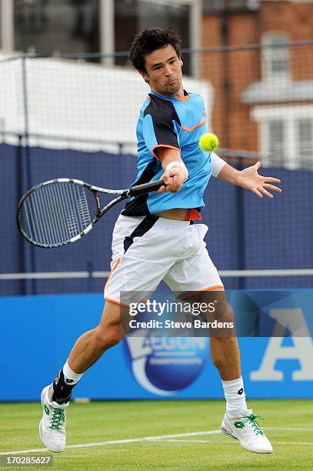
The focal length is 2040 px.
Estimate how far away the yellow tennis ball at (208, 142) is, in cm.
1122.7
